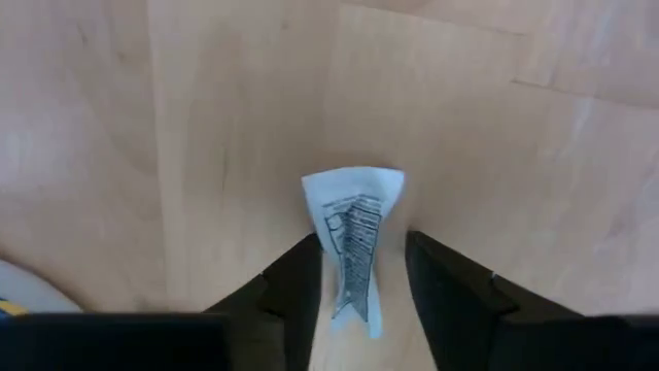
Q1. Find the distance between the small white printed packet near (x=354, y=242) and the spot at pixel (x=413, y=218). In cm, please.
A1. approx 1.9 cm

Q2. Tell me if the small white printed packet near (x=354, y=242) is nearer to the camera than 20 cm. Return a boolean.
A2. true

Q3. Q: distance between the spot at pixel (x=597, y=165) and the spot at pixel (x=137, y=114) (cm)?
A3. Around 12.8 cm.

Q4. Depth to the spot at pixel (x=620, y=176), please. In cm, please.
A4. The depth is 9.0 cm.

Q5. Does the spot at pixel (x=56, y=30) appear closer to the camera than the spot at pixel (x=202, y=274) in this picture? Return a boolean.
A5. true

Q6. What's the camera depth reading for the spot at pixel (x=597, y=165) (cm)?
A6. I'd estimate 8.9 cm.

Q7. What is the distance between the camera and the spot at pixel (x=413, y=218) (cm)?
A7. I'd say 10.1 cm.

